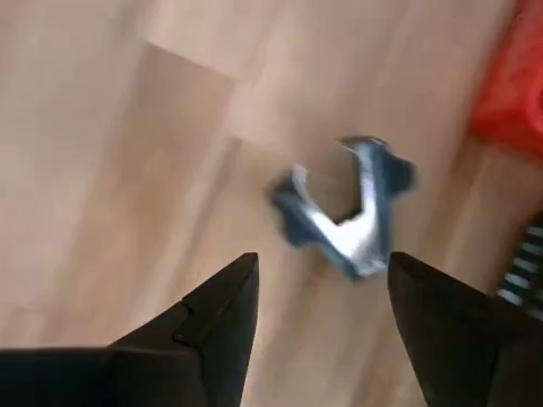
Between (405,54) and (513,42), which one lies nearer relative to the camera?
(513,42)

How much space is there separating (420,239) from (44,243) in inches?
6.17

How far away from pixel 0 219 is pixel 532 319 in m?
0.18

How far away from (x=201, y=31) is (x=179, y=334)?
125mm

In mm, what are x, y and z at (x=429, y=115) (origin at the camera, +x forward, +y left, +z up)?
(151, -68, 37)

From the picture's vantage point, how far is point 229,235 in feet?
0.50

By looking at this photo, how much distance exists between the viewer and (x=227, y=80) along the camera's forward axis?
0.487 feet

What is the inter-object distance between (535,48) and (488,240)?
0.08 meters

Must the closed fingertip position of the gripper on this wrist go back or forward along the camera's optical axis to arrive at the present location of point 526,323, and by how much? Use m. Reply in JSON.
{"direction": "back", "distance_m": 0.048}

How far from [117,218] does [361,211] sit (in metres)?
0.10

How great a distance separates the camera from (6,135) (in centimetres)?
14.9

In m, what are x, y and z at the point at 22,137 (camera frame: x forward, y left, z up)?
(0.149, 0.098, 0.026)

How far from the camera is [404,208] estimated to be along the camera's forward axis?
0.15m

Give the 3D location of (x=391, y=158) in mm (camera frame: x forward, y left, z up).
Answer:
(144, -49, 18)

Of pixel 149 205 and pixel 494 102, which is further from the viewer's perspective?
pixel 149 205

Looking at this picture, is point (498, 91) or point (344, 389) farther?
point (344, 389)

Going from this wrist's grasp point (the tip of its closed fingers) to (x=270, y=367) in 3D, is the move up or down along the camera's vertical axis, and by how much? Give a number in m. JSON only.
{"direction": "down", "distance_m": 0.053}

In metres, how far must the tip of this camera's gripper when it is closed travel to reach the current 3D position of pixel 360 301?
0.06

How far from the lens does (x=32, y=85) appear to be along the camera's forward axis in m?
0.15

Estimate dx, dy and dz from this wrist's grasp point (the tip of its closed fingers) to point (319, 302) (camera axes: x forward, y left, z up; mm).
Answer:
(48, -3, -24)

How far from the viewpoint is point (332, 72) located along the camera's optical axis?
149mm

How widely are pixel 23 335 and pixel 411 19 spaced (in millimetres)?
207

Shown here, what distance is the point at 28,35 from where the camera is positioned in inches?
5.74

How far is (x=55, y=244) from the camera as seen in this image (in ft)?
0.50

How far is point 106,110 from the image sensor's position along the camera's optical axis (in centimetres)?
14.9
